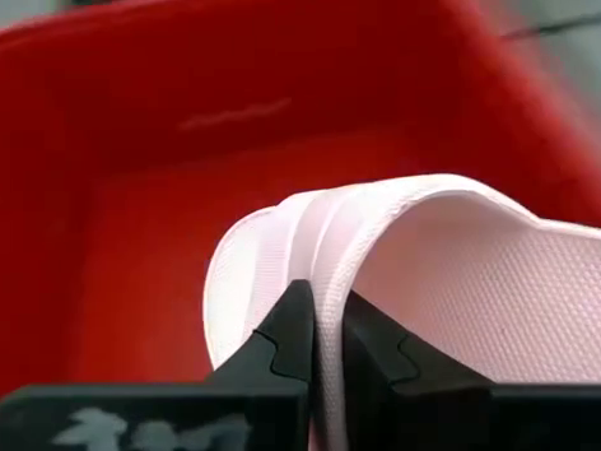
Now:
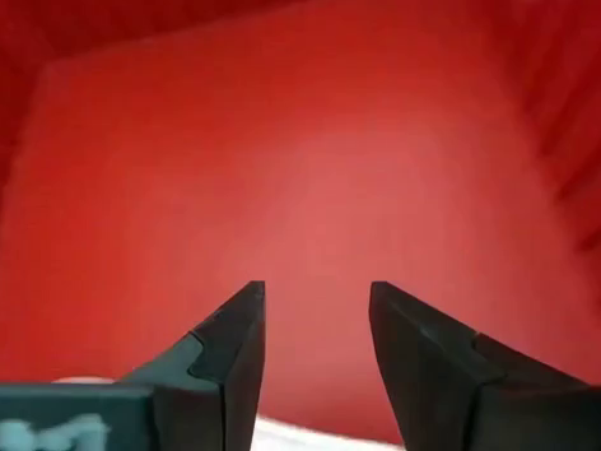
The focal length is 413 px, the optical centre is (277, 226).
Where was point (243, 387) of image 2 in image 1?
on the gripper
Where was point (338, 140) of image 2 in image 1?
hidden
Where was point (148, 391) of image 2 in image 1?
on the gripper
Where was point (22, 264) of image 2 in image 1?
[90, 326]
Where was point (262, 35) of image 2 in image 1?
[261, 164]
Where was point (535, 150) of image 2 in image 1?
hidden
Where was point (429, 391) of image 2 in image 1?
on the gripper
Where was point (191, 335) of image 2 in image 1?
on the gripper
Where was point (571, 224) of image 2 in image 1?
hidden
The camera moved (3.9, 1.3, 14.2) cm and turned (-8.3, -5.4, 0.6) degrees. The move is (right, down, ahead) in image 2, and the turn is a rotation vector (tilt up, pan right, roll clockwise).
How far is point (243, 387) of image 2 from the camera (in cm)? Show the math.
Same point in image 1: it moves with the camera, so can't triangulate
Estimated depth ≈ 7.1 cm
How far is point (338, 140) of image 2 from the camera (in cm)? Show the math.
Same point in image 1: hidden, so can't triangulate
Estimated depth ≈ 29.0 cm
